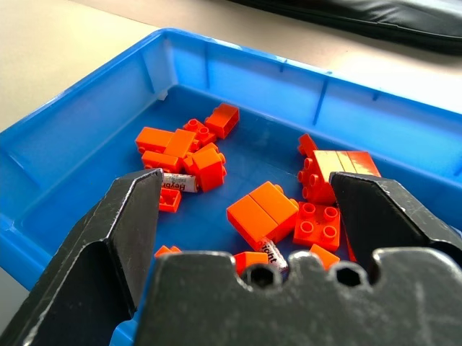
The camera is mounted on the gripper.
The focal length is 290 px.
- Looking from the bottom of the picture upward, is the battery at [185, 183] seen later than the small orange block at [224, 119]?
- No.
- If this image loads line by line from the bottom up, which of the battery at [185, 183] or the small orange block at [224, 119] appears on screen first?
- The battery.
